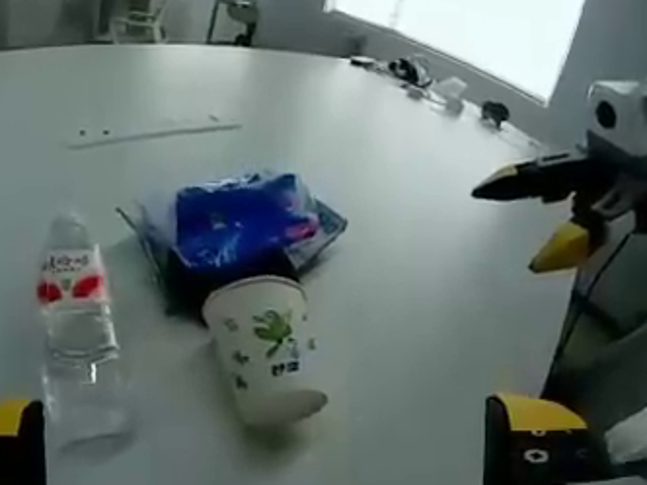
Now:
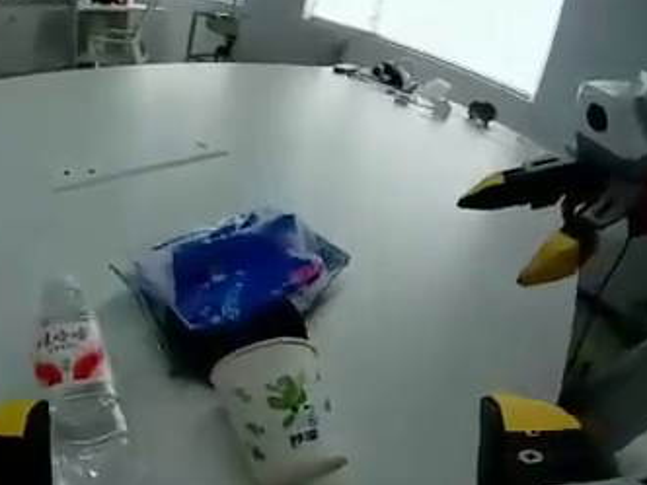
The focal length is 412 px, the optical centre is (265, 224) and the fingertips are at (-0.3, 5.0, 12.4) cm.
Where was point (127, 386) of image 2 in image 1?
[123, 317]
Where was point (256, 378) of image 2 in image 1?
[245, 310]
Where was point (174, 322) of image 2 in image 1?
[174, 262]
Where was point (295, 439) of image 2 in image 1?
[276, 368]
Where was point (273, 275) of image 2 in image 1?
[271, 229]
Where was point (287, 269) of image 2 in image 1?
[284, 225]
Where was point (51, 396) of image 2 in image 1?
[49, 313]
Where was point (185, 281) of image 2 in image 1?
[186, 222]
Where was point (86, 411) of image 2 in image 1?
[80, 326]
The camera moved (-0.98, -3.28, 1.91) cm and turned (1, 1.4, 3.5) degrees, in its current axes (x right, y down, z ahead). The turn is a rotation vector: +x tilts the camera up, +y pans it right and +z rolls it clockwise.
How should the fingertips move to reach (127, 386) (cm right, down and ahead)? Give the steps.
Match in image 1: (123, 317)
Lens distortion: too large to triangulate
Depth ≈ 26.6 cm
Right of the camera ≈ -9.8 cm
Down from the camera ≈ 11.5 cm
From the fingertips = (right, down, depth) - fingertips = (-9.8, 11.5, 26.6) - (-0.3, 5.0, 12.4) = (-9.5, 6.5, 14.2) cm
Would the fingertips close on that exact spot? no
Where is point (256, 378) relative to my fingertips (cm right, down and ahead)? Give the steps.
Match in image 1: (245, 310)
Lens distortion: too large to triangulate
Depth ≈ 23.1 cm
Right of the camera ≈ -0.5 cm
Down from the camera ≈ 9.1 cm
From the fingertips = (right, down, depth) - fingertips = (-0.5, 9.1, 23.1) - (-0.3, 5.0, 12.4) = (-0.2, 4.1, 10.7) cm
Would the fingertips close on that exact spot? no
